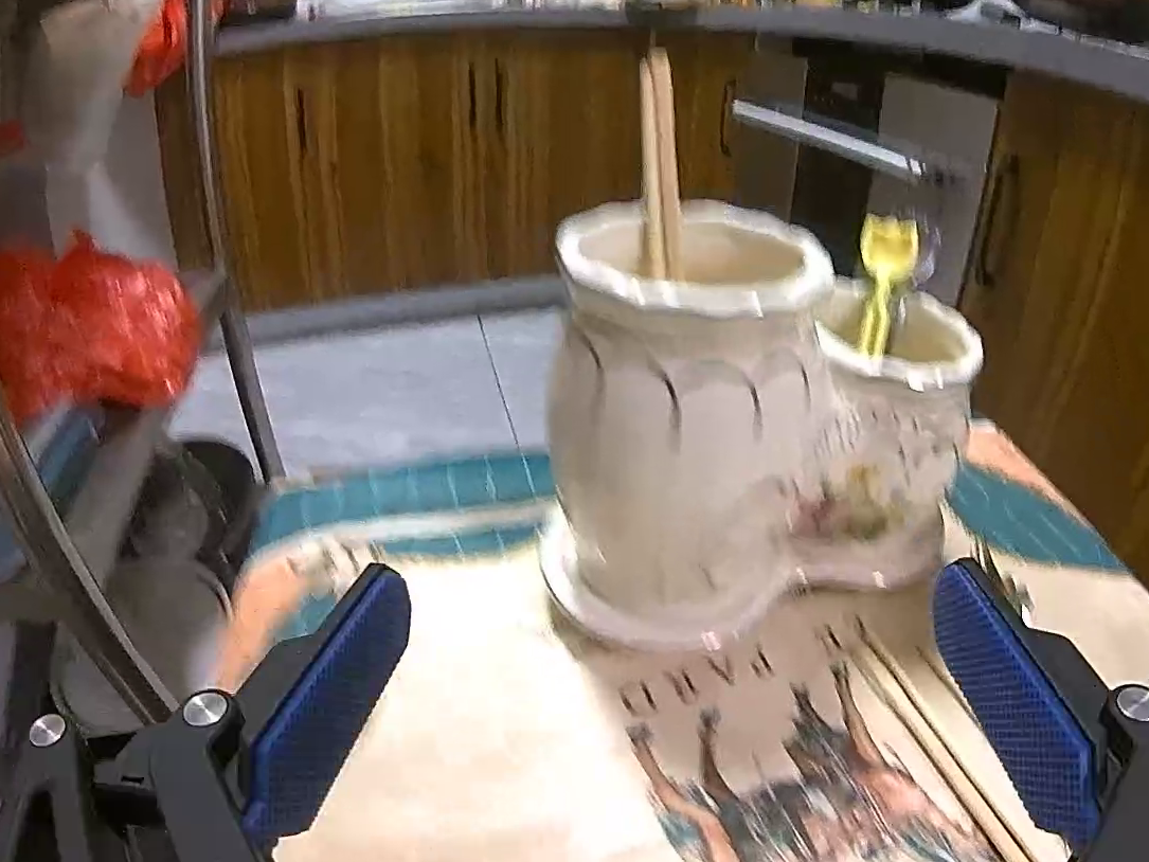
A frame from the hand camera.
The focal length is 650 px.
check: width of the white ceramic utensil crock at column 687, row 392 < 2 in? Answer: No
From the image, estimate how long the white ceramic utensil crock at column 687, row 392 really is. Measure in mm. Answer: 165 mm
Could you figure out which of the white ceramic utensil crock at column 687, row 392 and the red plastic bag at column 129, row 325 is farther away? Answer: The red plastic bag
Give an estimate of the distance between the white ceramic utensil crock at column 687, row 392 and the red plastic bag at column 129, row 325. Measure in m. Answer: 0.539 m
